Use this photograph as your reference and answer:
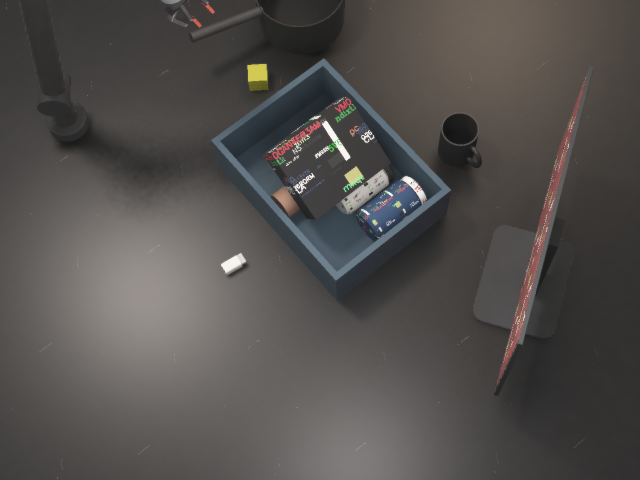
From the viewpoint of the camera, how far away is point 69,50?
2535 mm

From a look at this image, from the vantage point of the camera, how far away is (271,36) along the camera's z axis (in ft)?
8.175

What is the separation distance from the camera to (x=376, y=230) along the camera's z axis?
2.272 meters

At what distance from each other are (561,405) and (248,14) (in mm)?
1045

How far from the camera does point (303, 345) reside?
7.413ft

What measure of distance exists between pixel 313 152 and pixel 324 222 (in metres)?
0.191

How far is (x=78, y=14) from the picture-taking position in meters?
2.571

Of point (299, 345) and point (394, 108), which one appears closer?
point (299, 345)

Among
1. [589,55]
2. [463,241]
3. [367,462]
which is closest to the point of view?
[367,462]

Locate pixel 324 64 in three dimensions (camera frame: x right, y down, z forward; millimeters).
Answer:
(9, -369, 2366)

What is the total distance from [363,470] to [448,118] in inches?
29.22

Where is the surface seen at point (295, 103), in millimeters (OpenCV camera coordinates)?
(-53, -293, 2412)

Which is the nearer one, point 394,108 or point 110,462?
point 110,462

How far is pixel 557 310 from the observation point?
89.09 inches

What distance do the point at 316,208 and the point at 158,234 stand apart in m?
0.359

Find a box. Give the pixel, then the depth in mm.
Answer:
(327, 158), 2234 mm

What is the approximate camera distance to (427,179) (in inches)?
89.85

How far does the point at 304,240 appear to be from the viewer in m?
2.216

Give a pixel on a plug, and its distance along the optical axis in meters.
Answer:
(233, 264), 2.308 meters
